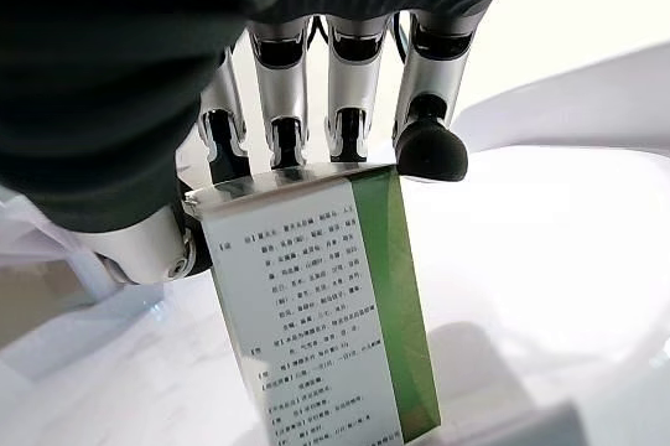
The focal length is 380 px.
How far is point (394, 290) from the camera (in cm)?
8.1
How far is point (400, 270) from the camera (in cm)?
8.1
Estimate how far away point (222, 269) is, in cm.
6.9
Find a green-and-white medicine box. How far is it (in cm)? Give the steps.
Location: (328, 330)
Edges: (234, 349), (417, 288)
Apparent size = √((417 - 234)² + (349 - 288)²) = 193 px
Actual size ≈ 4.0 cm
Distance from the camera = focal length · actual size / apparent size = 380 · 4.0 / 193 = 7.9 cm
